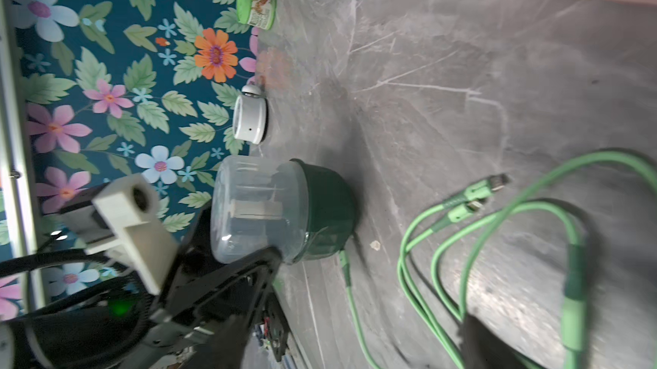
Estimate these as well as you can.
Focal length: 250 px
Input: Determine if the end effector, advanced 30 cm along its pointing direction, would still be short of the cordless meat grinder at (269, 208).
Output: no
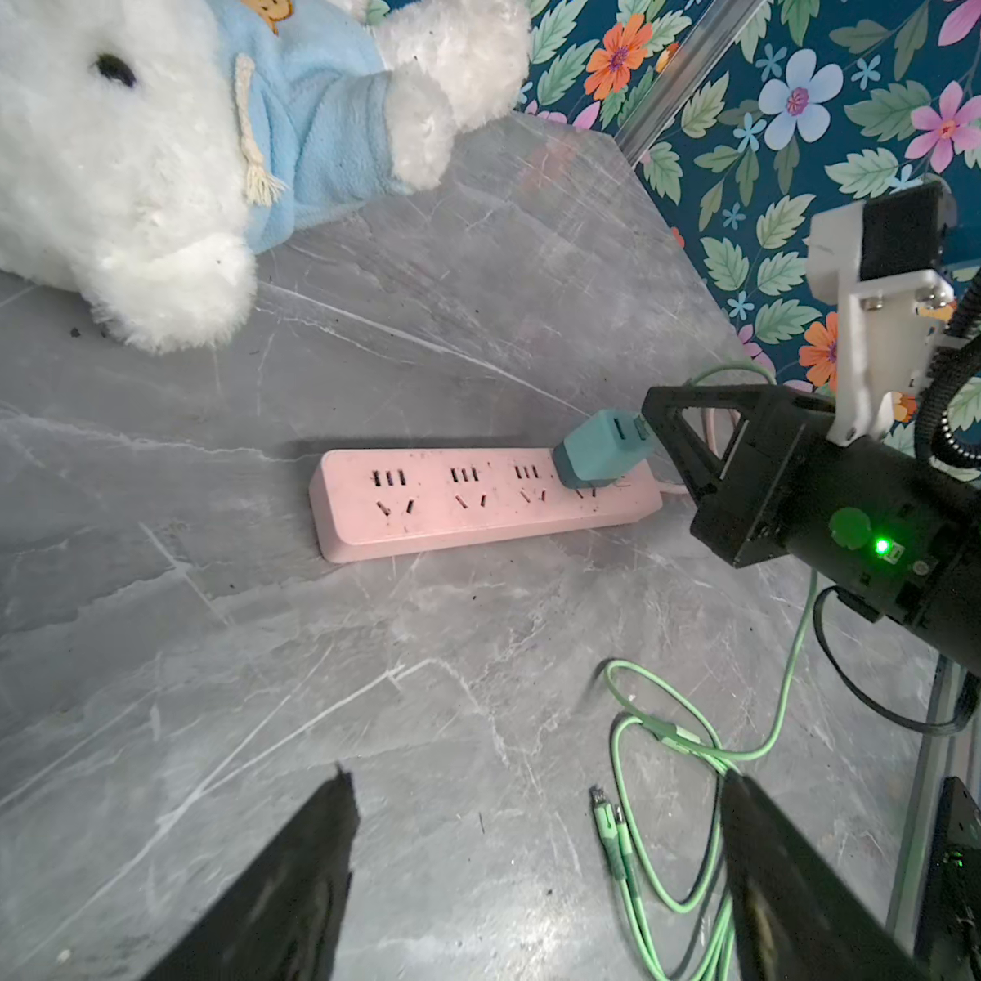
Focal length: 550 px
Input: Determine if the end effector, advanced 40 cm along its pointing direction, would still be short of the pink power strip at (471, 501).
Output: no
